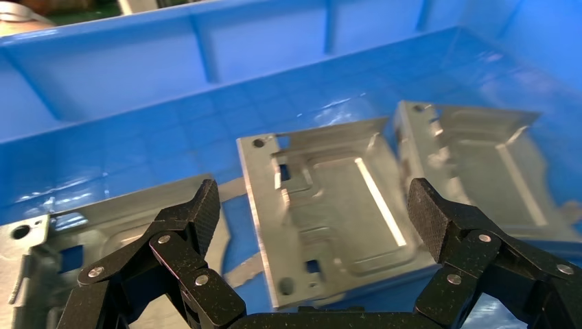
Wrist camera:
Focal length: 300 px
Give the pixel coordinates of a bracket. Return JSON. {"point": [329, 212]}
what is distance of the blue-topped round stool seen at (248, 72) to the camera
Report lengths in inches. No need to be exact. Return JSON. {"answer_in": null}
